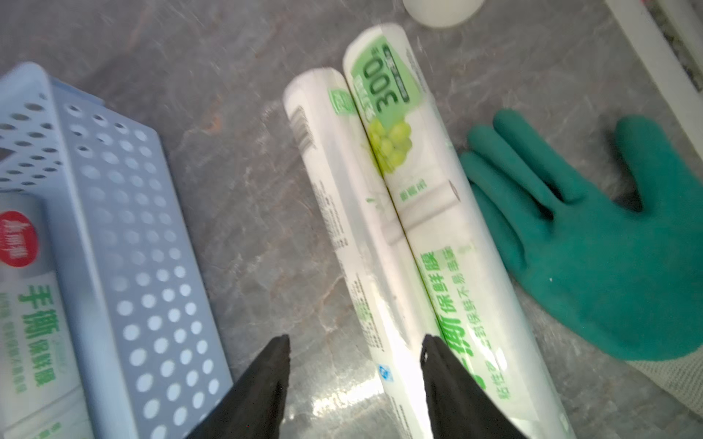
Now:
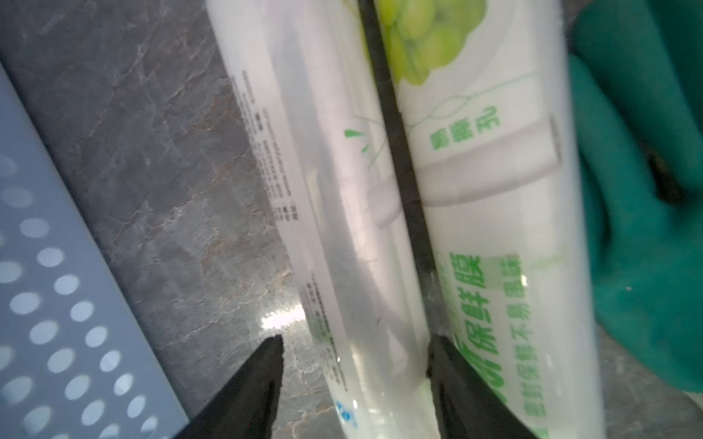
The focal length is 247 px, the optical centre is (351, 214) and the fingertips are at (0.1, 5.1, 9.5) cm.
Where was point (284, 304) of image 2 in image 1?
[325, 319]
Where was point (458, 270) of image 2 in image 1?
[425, 263]
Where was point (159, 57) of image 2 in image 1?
[257, 172]
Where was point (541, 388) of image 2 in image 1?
[483, 328]
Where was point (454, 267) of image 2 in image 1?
[423, 262]
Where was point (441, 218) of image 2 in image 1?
[412, 235]
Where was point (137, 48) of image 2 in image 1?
[246, 169]
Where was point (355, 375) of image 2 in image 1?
[386, 338]
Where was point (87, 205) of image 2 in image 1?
[202, 260]
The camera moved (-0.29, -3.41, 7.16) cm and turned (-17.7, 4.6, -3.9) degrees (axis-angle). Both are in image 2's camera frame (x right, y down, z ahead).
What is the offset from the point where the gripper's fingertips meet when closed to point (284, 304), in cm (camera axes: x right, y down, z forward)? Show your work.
Same point in image 1: (325, 319)
Lens distortion: small
Without the rotation = (325, 319) rotated by (17.7, -4.6, 3.9) degrees = (303, 235)
Shift in y = 235 - 304 = -69 px
Pixels from centre = 235 - 214 = 21 px
Depth = (focal length * move down - pixels from centre * move ahead) / shift = (247 * (-3.41) - 21 * 7.16) / (-69) = (-842.27 - 150.36) / (-69) = -992.63 / (-69) = 14.4 cm
Right of the camera ~ -3.9 cm
Down from the camera ~ 4.9 cm
Offset = (right, down, depth) - fingertips = (-3.9, 4.9, 14.4) - (0.1, 5.1, 9.5) = (-4.0, -0.2, 4.9) cm
Between the fingers? no
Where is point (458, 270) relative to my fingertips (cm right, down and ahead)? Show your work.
Same point in image 1: (425, 263)
Lens distortion: small
Without the rotation = (425, 263) rotated by (17.7, -4.6, 3.9) degrees = (402, 190)
Shift in y = 190 - 270 = -80 px
Pixels from centre = 190 - 214 = -24 px
Depth = (focal length * move down - pixels from centre * move ahead) / shift = (247 * (-3.41) - (-24) * 7.16) / (-80) = (-842.27 - (-171.84)) / (-80) = -670.43 / (-80) = 8.4 cm
Right of the camera = (x - centre x) * depth / focal length = (458 - 351) * 8.4 / 247 = 3.6 cm
Down from the camera = (y - centre y) * depth / focal length = (270 - 214) * 8.4 / 247 = 1.9 cm
Offset = (right, down, depth) - fingertips = (3.6, 1.9, 8.4) - (0.1, 5.1, 9.5) = (3.5, -3.2, -1.1) cm
Between the fingers? no
